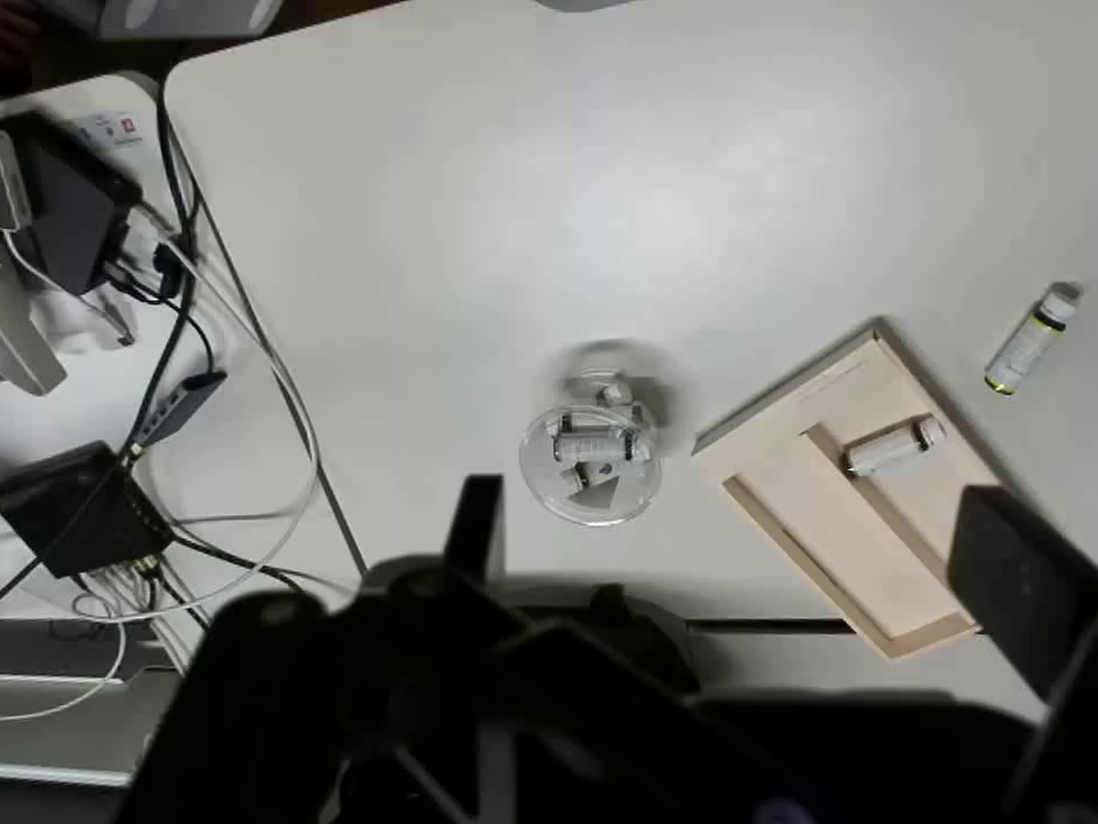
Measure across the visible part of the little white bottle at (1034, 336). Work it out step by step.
True size ≈ 8.3 cm
Opposite edges: (992, 388), (1068, 295)
Size in pixels = √((1068 − 992)² + (388 − 295)²) = 120 px
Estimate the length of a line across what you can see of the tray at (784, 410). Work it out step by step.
True size ≈ 19.2 cm
Opposite edges: (796, 565), (970, 430)
Size in pixels = √((970 − 796)² + (565 − 430)²) = 220 px
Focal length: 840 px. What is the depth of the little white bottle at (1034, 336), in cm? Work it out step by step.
Depth = focal length × true size / size in pixels = 840 × 8.3 / 120 = 58.1 cm
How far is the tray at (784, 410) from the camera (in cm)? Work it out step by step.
Depth = focal length × true size / size in pixels = 840 × 19.2 / 220 = 73.3 cm
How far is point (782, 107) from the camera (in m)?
0.576
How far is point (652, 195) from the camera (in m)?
0.628
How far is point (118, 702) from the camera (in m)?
1.113
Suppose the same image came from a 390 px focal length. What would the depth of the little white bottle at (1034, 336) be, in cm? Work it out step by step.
Depth = focal length × true size / size in pixels = 390 × 8.3 / 120 = 27.0 cm
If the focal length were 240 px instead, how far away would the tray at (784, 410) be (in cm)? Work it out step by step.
Depth = focal length × true size / size in pixels = 240 × 19.2 / 220 = 20.9 cm
